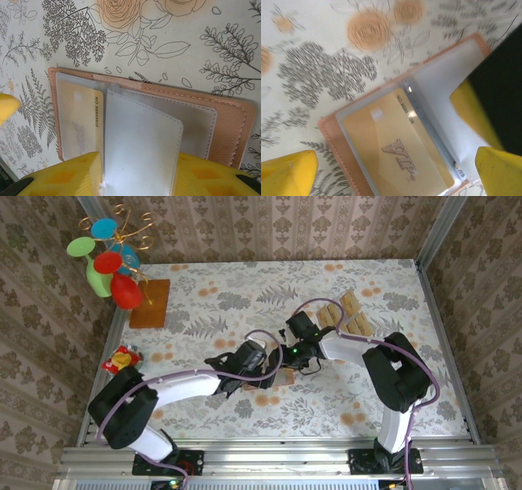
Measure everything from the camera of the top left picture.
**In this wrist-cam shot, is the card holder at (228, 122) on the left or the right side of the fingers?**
Right

